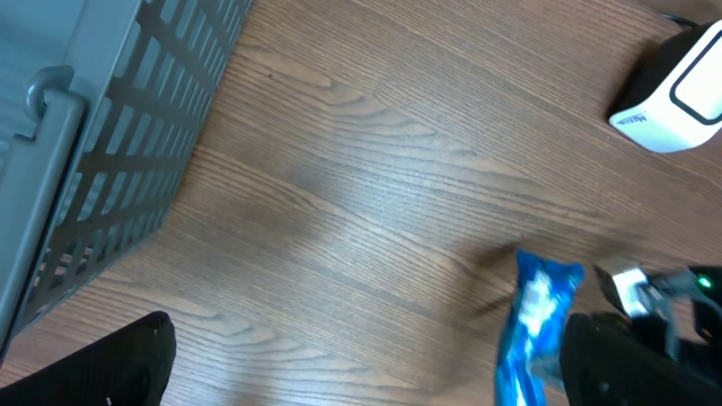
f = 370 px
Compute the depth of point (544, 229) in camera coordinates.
0.449 metres
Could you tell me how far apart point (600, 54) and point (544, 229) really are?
0.225 metres
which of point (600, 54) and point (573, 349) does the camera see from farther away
point (600, 54)
